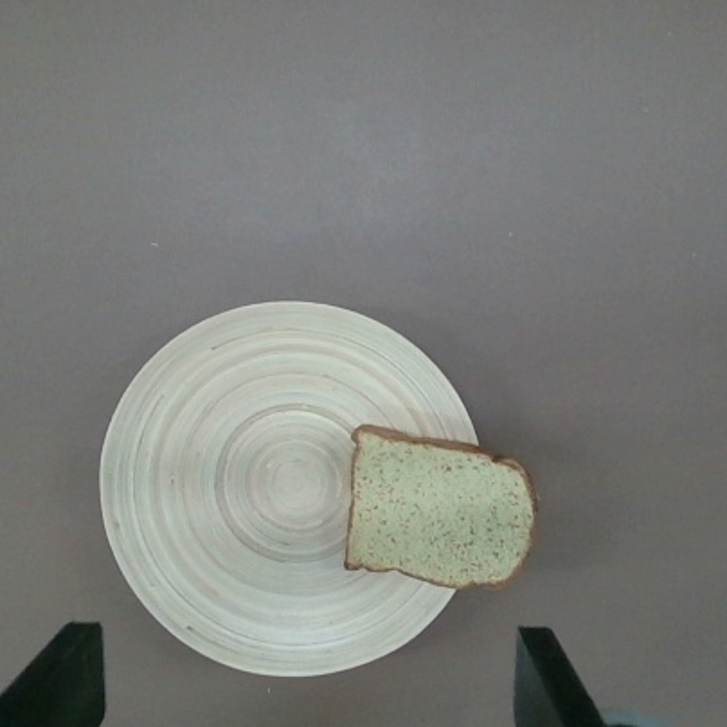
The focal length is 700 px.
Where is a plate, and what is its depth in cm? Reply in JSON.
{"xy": [225, 495], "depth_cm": 56.8}
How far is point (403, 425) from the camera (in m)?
0.546
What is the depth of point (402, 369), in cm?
53.2
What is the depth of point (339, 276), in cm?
55.2
